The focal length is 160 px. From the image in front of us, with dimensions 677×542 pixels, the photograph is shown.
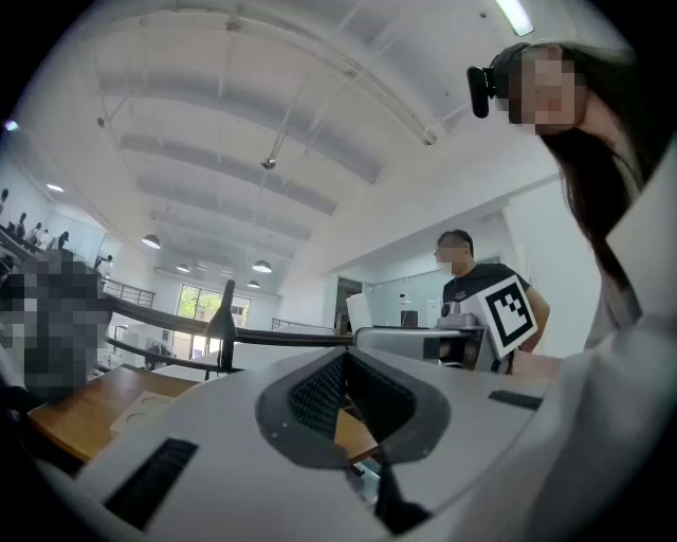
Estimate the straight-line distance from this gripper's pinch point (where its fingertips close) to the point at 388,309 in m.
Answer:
4.265

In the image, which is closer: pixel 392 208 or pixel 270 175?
pixel 392 208

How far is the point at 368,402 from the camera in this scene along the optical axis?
7.8 centimetres

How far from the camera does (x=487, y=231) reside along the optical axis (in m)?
2.356

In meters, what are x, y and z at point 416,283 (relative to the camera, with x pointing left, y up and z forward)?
(-1.833, -0.310, 3.639)

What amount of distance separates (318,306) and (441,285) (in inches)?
113.42

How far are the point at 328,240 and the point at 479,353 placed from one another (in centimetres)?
370.2

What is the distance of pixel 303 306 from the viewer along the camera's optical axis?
4535 millimetres

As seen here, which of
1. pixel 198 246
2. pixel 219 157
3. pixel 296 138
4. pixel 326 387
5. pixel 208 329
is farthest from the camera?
pixel 198 246

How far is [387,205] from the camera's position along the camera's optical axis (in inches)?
88.63

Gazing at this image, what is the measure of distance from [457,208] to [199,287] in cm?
772.3

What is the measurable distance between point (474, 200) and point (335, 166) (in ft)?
7.011

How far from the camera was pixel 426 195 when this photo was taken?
1.668m

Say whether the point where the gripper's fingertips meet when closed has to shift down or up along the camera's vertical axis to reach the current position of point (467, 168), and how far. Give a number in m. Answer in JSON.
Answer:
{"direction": "up", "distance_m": 1.107}

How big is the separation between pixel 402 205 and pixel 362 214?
91.5 centimetres

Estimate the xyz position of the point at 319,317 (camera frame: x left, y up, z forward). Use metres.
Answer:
(0.485, -1.120, 3.723)

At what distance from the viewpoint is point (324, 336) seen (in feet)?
3.344

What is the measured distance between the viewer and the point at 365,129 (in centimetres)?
189.1

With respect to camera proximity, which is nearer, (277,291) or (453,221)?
(453,221)

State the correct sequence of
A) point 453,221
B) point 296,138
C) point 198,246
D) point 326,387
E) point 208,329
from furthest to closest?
1. point 198,246
2. point 296,138
3. point 453,221
4. point 208,329
5. point 326,387

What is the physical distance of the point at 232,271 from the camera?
553.0 centimetres

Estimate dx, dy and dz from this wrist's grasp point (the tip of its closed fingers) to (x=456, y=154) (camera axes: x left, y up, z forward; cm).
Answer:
(-132.0, 138.7, 123.6)

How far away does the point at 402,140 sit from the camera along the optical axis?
6.398ft

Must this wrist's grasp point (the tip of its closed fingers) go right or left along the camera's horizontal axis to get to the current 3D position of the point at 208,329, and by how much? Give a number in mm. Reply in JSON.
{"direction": "left", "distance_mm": 506}

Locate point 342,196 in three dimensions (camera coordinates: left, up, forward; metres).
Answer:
(-0.044, 1.680, 3.430)

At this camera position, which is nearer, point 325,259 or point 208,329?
point 208,329

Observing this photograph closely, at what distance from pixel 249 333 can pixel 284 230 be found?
4.091 metres
